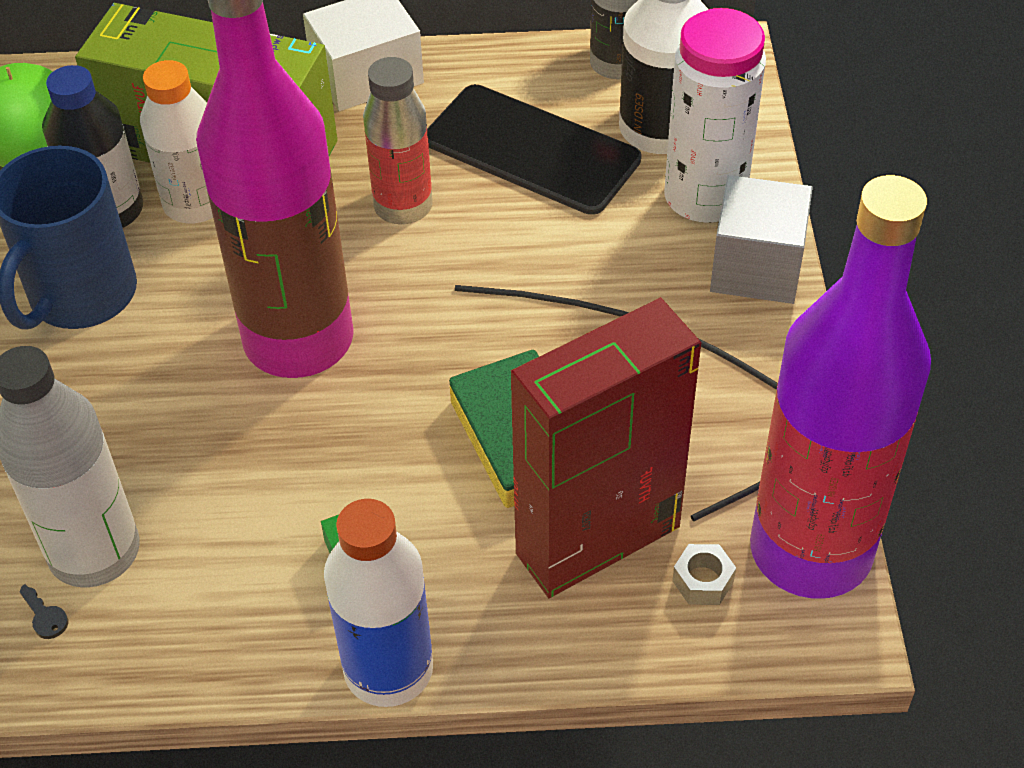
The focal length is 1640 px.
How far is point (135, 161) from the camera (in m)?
1.223
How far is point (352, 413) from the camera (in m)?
1.073
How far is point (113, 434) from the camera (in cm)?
106.6
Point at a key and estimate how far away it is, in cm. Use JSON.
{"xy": [44, 615], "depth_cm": 97.8}
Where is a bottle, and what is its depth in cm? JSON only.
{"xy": [845, 408], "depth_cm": 83.6}
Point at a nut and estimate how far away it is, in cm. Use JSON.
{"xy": [706, 560], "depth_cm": 98.9}
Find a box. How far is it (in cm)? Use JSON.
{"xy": [362, 43], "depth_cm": 122.2}
